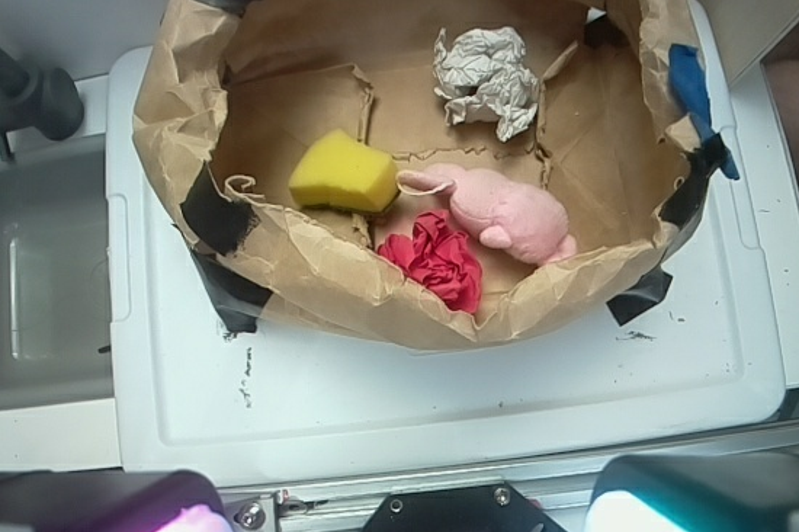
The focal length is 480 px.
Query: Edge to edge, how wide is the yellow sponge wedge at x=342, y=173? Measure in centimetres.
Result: 4.1 cm
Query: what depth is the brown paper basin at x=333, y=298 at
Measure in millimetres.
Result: 177 mm
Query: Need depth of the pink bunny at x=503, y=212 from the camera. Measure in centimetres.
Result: 25.0 cm
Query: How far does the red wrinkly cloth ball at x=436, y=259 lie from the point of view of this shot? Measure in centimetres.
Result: 26.1 cm
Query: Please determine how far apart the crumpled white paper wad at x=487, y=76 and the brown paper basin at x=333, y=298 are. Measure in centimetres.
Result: 16.9 cm
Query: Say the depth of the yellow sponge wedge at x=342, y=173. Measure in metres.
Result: 0.257 m
